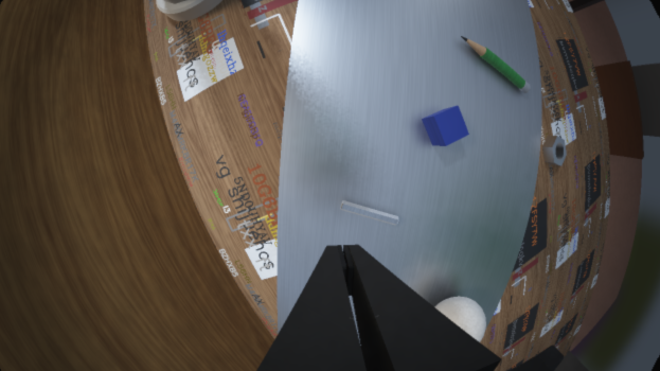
How far from the camera would you say the nut at (550, 151) is, in millimeters? Answer in JSON.
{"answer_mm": 178}

please estimate depth for pixel (245, 98)
Answer in millimeters. Answer in JSON.
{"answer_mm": 181}

Depth to pixel (535, 300), please. Answer in millimeters. Answer in JSON.
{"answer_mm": 231}

What depth does the camera see the block at (445, 126) at, in millimeters? Answer in JSON.
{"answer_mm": 160}

What's the z-distance of pixel (103, 234) from the camera, in millimeters? Answer in JSON.
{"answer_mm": 261}

Which is nearer to the camera, would you say: pixel (191, 102) or pixel (190, 231)? Answer in JSON.
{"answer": "pixel (191, 102)"}

depth of the marker at (499, 65)
Answer in millimeters. Answer in JSON.
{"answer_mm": 163}

